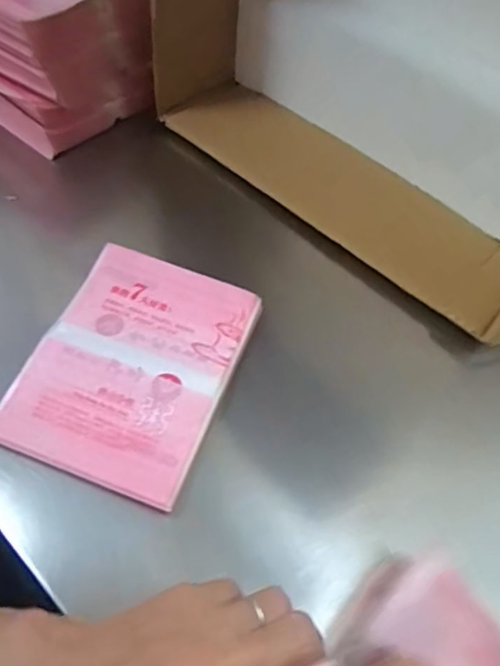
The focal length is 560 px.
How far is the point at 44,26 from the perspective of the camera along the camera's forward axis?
0.408 meters

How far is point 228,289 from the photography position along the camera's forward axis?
410 millimetres

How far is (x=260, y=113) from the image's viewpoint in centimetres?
51.0

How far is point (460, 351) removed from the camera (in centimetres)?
44.1

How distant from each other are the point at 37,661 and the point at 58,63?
0.416 meters

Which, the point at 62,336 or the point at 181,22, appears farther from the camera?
the point at 181,22

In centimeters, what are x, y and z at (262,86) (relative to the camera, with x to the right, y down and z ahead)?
(1.3, -26.2, 57.2)

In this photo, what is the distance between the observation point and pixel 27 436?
0.345m

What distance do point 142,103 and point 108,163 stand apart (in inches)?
2.91

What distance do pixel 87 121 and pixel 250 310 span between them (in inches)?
9.69

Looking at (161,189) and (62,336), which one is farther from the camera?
(161,189)

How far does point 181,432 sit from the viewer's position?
0.353m

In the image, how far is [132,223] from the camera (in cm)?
59.0

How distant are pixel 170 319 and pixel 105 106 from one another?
0.765 feet

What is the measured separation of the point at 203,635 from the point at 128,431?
0.431 feet

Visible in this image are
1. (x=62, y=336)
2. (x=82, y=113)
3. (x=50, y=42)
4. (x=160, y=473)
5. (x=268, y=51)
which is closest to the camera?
(x=160, y=473)

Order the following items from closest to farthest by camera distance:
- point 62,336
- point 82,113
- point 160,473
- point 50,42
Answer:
1. point 160,473
2. point 62,336
3. point 50,42
4. point 82,113

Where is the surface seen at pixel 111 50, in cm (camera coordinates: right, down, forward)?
(-12.4, -25.3, 47.8)

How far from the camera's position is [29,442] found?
0.340m

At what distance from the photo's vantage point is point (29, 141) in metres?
0.501

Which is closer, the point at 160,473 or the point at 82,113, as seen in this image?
the point at 160,473

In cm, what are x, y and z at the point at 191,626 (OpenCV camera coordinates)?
(-2.6, 13.0, 26.0)

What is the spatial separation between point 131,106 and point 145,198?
3.60 inches
